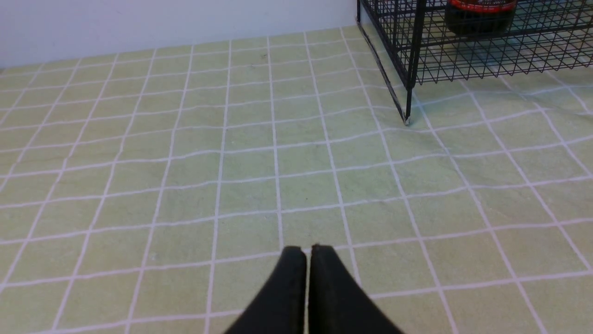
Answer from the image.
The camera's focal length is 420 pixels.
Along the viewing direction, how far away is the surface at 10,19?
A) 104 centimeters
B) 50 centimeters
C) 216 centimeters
B
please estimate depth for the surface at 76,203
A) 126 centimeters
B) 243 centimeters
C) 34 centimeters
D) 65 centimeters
C
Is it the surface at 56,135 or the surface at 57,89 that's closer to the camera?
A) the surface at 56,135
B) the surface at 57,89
A
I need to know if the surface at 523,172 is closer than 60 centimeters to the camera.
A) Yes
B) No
A
